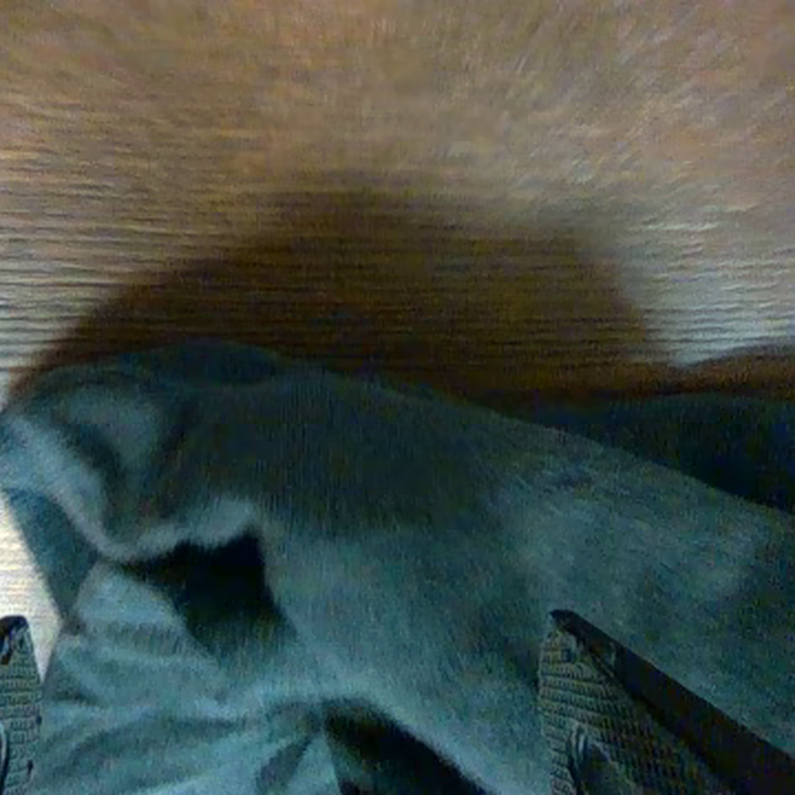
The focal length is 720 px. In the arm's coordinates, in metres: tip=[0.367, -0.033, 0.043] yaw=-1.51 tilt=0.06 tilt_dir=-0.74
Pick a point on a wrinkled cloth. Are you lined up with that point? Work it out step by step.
Wrinkled cloth: pixel (319, 533)
Where the gripper would land: (279, 458)
Gap right in the image ~ 0.005 m
Gap up in the image ~ 0.012 m, ignoring height (the point only appears below the landing spot because of the viewpoint)
Image right, in the arm's axes = (cos(yaw), sin(yaw)) = (cos(-1.51), sin(-1.51)) = (0.061, -0.998)
Image up, in the arm's axes = (-sin(yaw), cos(yaw)) = (0.998, 0.061)
Move = gap right * image right + gap up * image up = 0.005 * (0.061, -0.998) + 0.012 * (0.998, 0.061) = (0.012, -0.004) m
Goal = tip + move = (0.367, -0.033) + (0.012, -0.004) = (0.379, -0.037) m
Distance to move = sqrt(0.012**2 + (-0.004)**2) = 0.013 m
Lined up (within 0.02 m)? 0.013 < 0.02, so yes
